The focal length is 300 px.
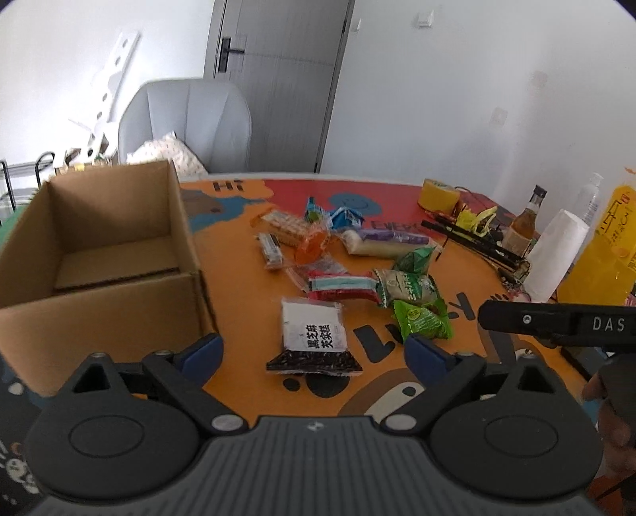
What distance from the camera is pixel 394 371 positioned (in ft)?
0.790

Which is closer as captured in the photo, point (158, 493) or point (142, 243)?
point (158, 493)

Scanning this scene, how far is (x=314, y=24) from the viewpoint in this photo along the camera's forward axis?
1.441 m

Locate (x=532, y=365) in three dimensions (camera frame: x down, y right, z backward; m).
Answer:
(0.033, 0.072, -0.074)

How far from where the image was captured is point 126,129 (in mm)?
753

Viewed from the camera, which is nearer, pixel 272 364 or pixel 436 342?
pixel 272 364

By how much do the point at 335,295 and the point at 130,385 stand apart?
219 millimetres

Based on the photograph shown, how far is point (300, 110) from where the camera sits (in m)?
1.822

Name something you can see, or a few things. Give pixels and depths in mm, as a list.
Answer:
- snack packet [312,337]: 221 mm

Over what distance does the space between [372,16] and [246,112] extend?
1.159 meters

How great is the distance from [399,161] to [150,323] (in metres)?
1.327

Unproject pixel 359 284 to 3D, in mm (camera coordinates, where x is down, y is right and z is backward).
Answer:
(18, 44, -283)

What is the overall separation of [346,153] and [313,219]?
1.521 metres

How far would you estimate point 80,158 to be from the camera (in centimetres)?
128.6

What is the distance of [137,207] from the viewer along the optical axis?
284mm

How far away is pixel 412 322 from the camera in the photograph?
267 mm

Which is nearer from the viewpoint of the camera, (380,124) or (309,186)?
(309,186)

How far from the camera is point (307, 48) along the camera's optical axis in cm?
154.5
